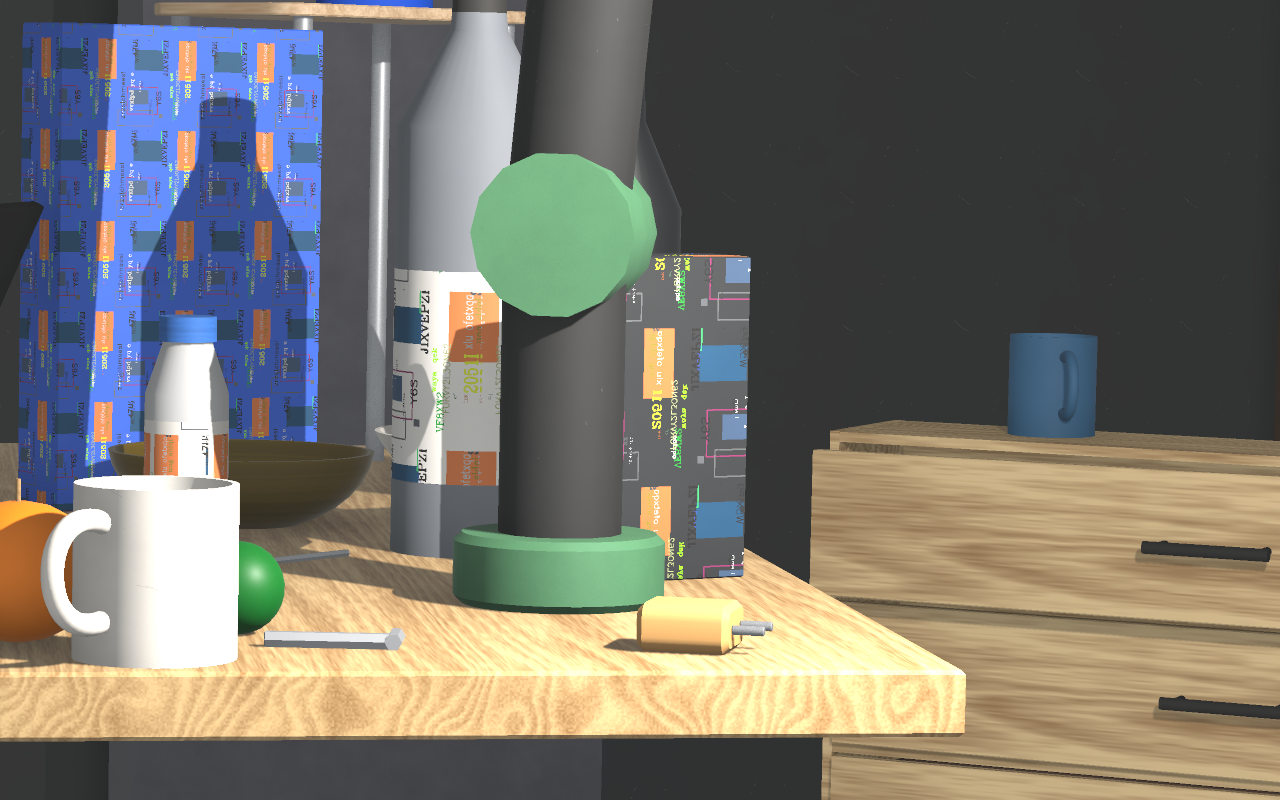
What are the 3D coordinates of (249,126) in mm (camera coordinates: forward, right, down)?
(2514, -236, -165)

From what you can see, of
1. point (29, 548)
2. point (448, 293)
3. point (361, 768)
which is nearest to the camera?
point (29, 548)

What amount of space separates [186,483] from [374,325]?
0.985 meters

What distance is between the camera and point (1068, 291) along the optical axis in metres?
5.929

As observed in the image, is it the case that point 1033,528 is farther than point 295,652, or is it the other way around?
point 1033,528

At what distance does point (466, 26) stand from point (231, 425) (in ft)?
1.221

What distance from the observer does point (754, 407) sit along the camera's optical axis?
5775 mm

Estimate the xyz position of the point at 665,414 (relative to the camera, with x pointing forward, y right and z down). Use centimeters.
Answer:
(216.2, 1.3, 0.8)

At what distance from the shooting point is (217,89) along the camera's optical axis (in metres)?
2.500

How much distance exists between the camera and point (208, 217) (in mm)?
2502

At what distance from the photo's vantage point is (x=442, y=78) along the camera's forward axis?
2.254 meters

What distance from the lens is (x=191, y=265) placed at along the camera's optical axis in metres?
2.498

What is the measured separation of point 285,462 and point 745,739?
11.512ft

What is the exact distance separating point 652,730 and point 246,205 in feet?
2.552

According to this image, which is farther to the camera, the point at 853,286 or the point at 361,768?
the point at 853,286

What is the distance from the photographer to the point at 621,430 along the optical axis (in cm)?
205.5

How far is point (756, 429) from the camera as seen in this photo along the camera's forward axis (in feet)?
18.959
